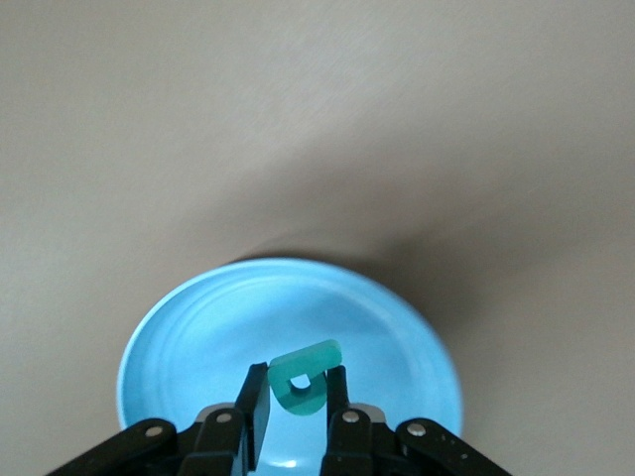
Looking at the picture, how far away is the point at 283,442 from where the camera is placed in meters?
0.246

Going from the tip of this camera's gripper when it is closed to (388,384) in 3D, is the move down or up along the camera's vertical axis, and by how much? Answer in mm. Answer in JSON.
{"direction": "down", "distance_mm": 22}

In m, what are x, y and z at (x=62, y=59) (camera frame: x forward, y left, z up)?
(0.201, 0.136, 0.097)

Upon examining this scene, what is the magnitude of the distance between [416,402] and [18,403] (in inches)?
10.41

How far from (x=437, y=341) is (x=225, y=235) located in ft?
0.423

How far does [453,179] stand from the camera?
8.06 inches

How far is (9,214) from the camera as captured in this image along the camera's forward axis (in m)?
0.225

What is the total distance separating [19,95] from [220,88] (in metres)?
0.112

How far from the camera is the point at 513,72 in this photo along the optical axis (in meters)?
0.190

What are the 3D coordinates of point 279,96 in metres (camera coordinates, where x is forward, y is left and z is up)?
(0.200, 0.021, 0.076)

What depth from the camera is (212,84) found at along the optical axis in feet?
0.656

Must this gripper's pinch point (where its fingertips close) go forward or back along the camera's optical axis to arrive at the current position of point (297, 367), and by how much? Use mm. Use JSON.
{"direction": "back", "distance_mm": 19}

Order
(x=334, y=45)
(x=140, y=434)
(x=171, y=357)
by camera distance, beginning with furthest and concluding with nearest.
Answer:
1. (x=171, y=357)
2. (x=334, y=45)
3. (x=140, y=434)

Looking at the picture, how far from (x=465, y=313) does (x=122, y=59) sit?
23.4 centimetres

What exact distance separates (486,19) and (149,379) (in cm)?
27.0

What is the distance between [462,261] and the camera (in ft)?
0.708

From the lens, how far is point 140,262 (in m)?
0.228

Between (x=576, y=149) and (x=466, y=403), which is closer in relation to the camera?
(x=576, y=149)

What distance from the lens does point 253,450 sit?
5.05 inches

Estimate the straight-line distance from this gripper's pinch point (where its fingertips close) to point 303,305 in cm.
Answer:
6.1

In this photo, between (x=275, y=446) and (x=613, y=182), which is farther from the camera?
(x=275, y=446)

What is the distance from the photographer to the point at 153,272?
0.751 ft

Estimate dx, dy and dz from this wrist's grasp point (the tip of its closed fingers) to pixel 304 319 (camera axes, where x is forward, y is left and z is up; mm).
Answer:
(59, -1, 17)

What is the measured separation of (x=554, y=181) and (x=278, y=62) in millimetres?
157

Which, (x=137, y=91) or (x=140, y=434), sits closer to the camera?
(x=140, y=434)

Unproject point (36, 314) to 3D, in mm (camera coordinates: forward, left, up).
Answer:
(241, 180, -46)

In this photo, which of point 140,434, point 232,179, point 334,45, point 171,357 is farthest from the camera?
point 171,357
